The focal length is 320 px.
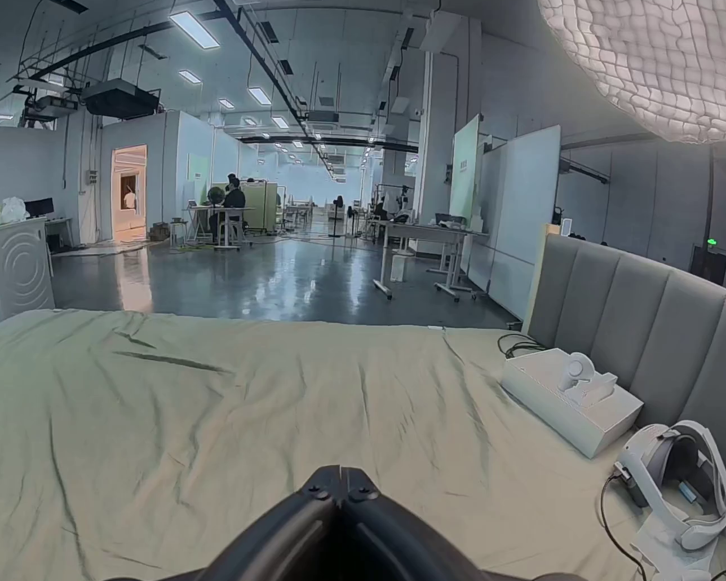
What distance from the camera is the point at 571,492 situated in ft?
1.192

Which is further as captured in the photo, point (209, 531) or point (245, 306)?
point (245, 306)

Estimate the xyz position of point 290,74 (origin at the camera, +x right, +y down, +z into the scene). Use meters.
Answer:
(-1.580, -5.157, 6.453)

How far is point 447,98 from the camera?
17.700 feet

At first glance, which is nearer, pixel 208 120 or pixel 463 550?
pixel 463 550

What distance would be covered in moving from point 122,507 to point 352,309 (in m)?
2.488

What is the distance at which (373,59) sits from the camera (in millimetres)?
6165

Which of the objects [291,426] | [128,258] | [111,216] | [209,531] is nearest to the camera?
[209,531]

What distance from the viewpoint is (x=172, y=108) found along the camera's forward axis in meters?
6.114

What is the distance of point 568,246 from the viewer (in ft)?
2.788

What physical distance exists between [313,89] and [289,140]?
156.0cm

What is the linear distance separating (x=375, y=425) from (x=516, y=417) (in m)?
0.290

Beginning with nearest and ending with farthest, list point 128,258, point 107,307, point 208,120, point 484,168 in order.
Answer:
point 107,307 < point 484,168 < point 128,258 < point 208,120

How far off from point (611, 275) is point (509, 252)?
2632mm

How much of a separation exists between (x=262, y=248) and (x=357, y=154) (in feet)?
10.199

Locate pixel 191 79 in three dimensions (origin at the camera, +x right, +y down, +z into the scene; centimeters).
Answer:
(-373.9, -504.0, 574.8)

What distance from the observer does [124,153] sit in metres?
5.830

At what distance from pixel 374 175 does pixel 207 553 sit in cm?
730.9

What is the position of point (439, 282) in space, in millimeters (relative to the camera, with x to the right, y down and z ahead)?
(1007, -121, 4185)

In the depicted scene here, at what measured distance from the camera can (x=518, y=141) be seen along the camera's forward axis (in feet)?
9.603

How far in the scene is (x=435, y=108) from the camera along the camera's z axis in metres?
5.450

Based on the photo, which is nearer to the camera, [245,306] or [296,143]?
[245,306]

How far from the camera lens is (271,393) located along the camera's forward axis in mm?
564
